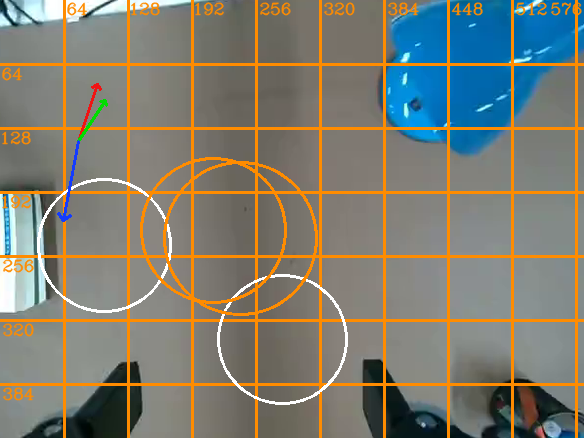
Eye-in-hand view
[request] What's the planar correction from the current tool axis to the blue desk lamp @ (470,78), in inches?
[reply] Right by 5.1 in, then up by 5.5 in
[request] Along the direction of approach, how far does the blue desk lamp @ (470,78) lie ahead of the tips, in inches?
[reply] Approximately 3.7 in
